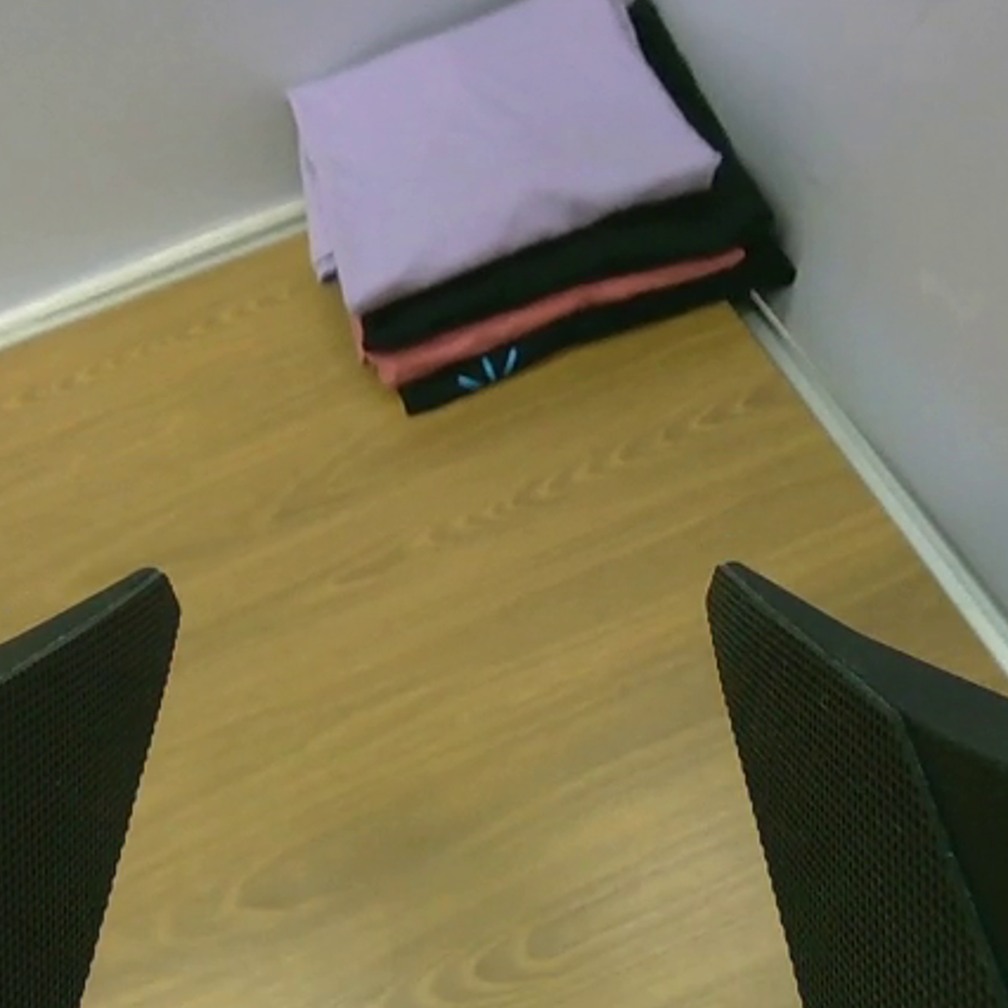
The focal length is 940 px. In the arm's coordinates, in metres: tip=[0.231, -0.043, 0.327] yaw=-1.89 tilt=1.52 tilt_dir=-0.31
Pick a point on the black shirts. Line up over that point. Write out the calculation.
Black shirts: pixel (576, 254)
Where the gripper would land: (597, 944)
Offset right in the picture ≈ 0.026 m, ignoring height (the point only appears left of the landing spot because of the viewpoint)
Offset up in the picture ≈ 0.343 m
Picture right, in the arm's axes = (cos(yaw), sin(yaw)) = (cos(-1.89), sin(-1.89)) = (-0.314, -0.949)
Picture up, in the arm's axes = (-sin(yaw), cos(yaw)) = (0.949, -0.314)
Move = offset right × picture right + offset up × picture up = 0.026 × (-0.314, -0.949) + 0.343 × (0.949, -0.314) = (0.317, -0.132) m
Target = tip + move = (0.231, -0.043) + (0.317, -0.132) = (0.548, -0.175) m
Distance to move = √(0.317² + (-0.132)²) = 0.343 m
Lined up before the move (within 0.02 m)? 0.343 ≥ 0.02, so no
